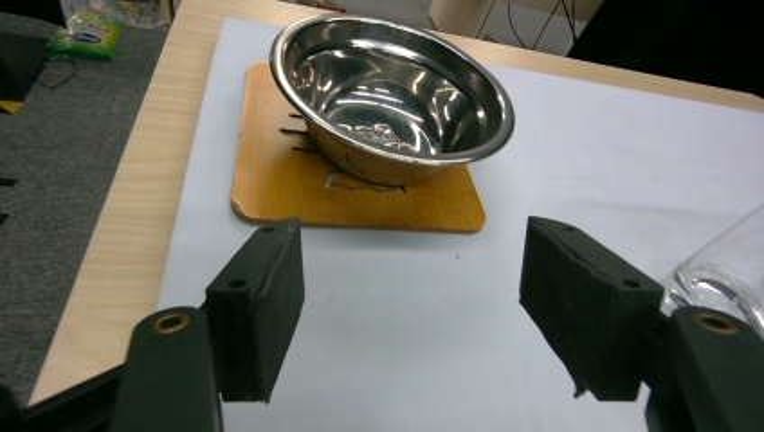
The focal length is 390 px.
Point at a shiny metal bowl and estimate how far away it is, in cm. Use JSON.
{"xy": [404, 107], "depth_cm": 26.0}
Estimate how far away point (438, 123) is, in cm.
25.3
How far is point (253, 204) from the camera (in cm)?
19.2
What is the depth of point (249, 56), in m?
0.277
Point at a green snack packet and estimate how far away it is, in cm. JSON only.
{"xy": [89, 38], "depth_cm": 122.0}
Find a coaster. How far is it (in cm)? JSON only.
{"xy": [291, 184], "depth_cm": 20.6}
